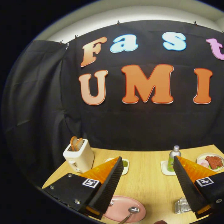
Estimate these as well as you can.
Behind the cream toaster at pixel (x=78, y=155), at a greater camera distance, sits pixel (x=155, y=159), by 7.9 cm.
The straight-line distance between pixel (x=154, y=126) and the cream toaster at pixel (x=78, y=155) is 56.9 cm.
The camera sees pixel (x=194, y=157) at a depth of 43.5 cm.
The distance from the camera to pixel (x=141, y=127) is 74.4 cm.
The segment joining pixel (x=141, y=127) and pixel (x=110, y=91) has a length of 40.4 cm.
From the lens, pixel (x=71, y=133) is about 104.8 cm away.
